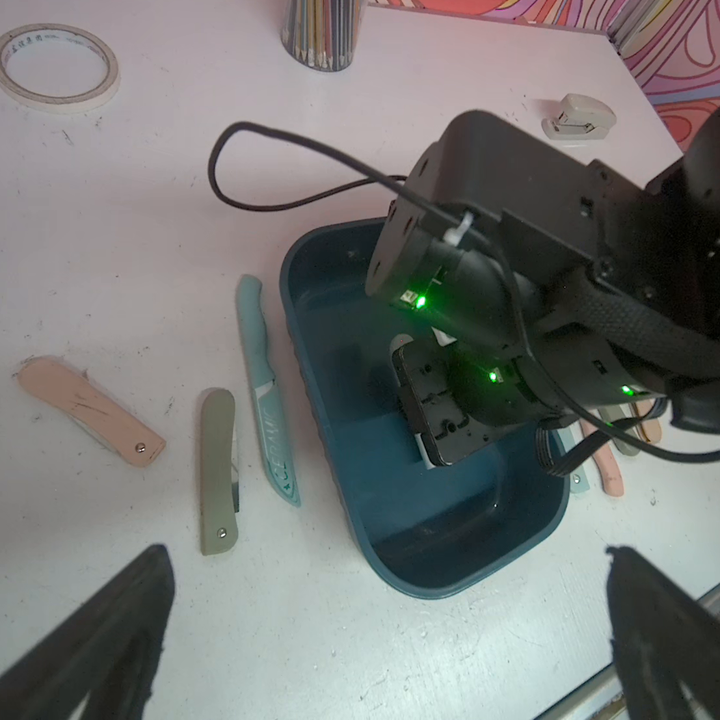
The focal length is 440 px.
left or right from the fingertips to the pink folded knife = left
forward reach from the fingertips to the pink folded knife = 0.166 m
